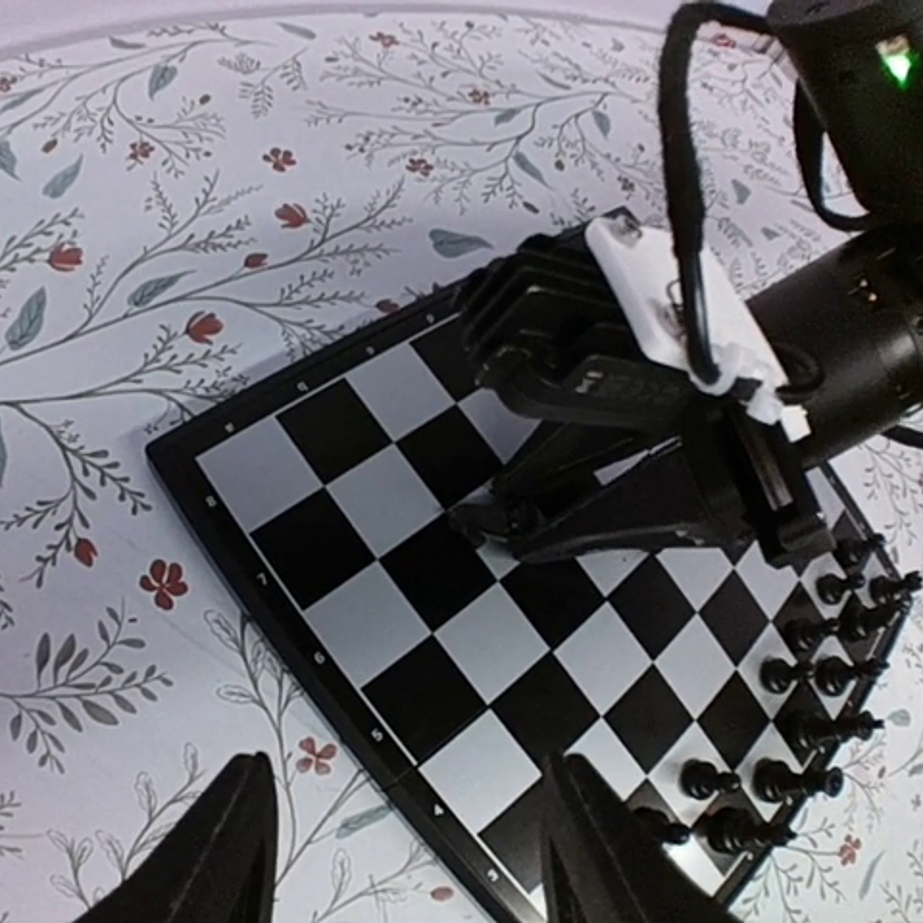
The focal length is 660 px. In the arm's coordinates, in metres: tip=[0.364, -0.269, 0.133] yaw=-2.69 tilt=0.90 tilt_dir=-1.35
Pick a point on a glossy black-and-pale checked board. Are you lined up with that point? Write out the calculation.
Glossy black-and-pale checked board: pixel (458, 664)
Spot straight below the gripper: (306, 753)
Error right in the image ≈ 0.049 m
Error up in the image ≈ 0.032 m
Image right, in the arm's axes = (cos(yaw), sin(yaw)) = (cos(-2.69), sin(-2.69)) = (-0.900, -0.436)
Image up, in the arm's axes = (-sin(yaw), cos(yaw)) = (0.436, -0.900)
Move = error right * image right + error up * image up = 0.049 * (-0.900, -0.436) + 0.032 * (0.436, -0.900) = (-0.030, -0.050) m
Target = tip + move = (0.364, -0.269) + (-0.030, -0.050) = (0.334, -0.319) m
Distance to move = sqrt((-0.030)^2 + (-0.050)^2) = 0.058 m
Lined up (within 0.02 m)? 0.058 >= 0.02, so no
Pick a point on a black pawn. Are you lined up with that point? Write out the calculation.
Black pawn: pixel (702, 779)
Spot straight below the gripper: (306, 753)
Error right in the image ≈ 0.147 m
Error up in the image ≈ -0.018 m
Image right, in the arm's axes = (cos(yaw), sin(yaw)) = (cos(-2.69), sin(-2.69)) = (-0.900, -0.436)
Image up, in the arm's axes = (-sin(yaw), cos(yaw)) = (0.436, -0.900)
Move = error right * image right + error up * image up = 0.147 * (-0.900, -0.436) + (-0.018) * (0.436, -0.900) = (-0.140, -0.048) m
Target = tip + move = (0.364, -0.269) + (-0.140, -0.048) = (0.224, -0.317) m
Distance to move = sqrt((-0.140)^2 + (-0.048)^2) = 0.148 m
Lined up (within 0.02 m)? 0.148 >= 0.02, so no
